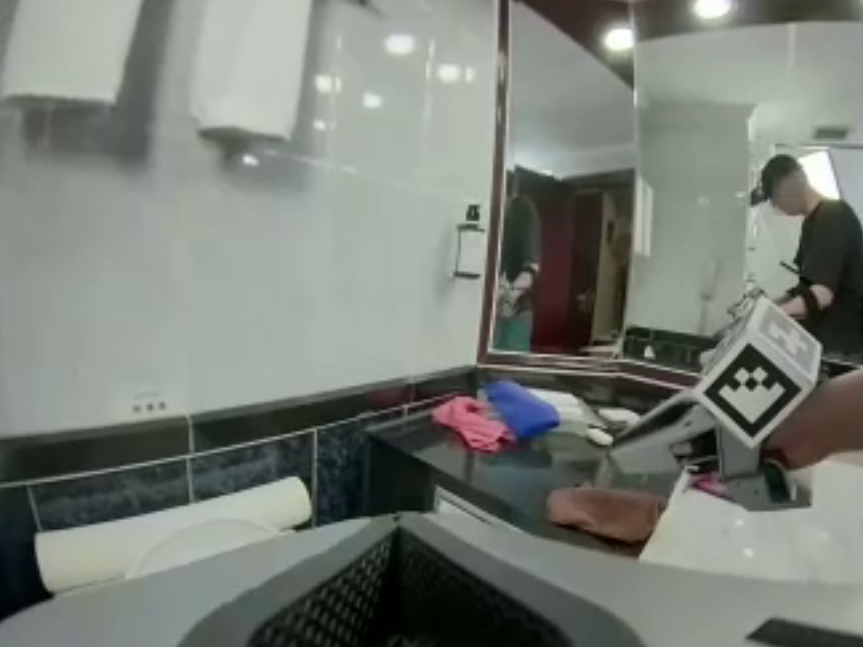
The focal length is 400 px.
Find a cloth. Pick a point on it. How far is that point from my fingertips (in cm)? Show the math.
Where the fingertips would meet: pixel (422, 498), depth ≈ 11.0 cm
Cloth: pixel (464, 416), depth ≈ 82.4 cm
Ahead = object depth - fingertip depth = 82.4 - 11.0 = 71.4 cm
Right of the fingertips ≈ 13.9 cm
Down from the fingertips ≈ 16.5 cm
Distance = sqrt(ahead^2 + right^2 + down^2) = sqrt(71.4^2 + 13.9^2 + 16.5^2) = 74.6 cm
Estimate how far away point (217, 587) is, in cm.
7.1
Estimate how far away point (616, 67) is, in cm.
92.8
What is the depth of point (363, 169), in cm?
70.5
